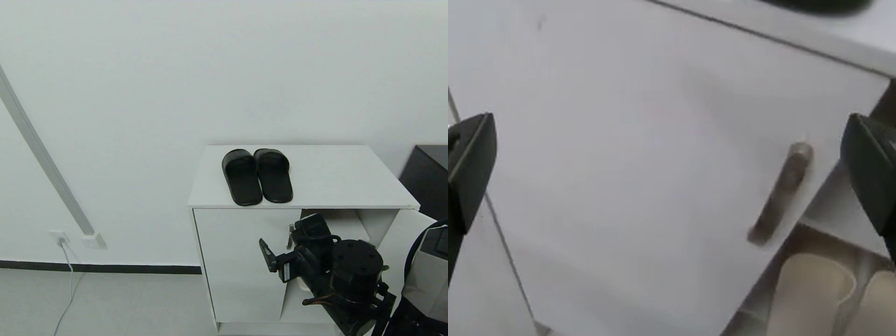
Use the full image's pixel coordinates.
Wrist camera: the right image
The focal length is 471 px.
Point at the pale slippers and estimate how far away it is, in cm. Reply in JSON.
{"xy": [813, 316], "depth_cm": 53.9}
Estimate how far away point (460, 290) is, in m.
0.90
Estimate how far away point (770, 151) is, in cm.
26.2
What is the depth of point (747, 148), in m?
0.27
